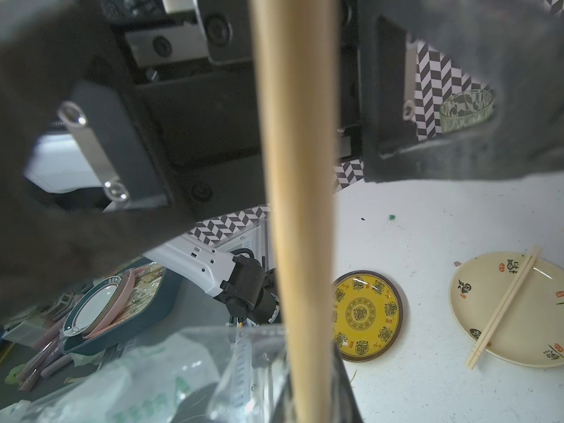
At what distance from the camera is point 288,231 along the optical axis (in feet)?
0.17

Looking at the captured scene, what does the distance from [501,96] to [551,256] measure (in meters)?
0.46

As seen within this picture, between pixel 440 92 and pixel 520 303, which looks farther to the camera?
pixel 440 92

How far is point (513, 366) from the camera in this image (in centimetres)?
26.2

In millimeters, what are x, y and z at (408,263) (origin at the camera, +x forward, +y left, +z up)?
(417, -237, -91)

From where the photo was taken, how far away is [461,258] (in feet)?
1.23

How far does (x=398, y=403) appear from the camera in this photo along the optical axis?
0.30 meters

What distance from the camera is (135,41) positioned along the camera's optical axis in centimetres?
7.7

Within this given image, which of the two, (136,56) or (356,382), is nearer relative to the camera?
(136,56)

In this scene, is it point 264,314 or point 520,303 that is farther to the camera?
point 264,314

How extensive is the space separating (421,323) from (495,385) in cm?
10.3

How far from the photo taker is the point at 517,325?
0.932 ft

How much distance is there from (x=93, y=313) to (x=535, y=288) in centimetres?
101.0

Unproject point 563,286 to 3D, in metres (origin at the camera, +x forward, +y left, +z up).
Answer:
(0.280, -0.381, -0.094)

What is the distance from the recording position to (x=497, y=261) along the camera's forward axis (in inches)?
13.40

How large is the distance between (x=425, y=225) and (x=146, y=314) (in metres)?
0.70

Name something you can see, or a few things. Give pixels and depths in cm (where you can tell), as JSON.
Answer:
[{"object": "cream plate", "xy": [550, 329], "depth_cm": 26.5}, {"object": "chopsticks", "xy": [297, 220], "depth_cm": 5.1}, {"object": "sleeve", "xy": [239, 367]}]

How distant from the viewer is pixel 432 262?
0.40 meters
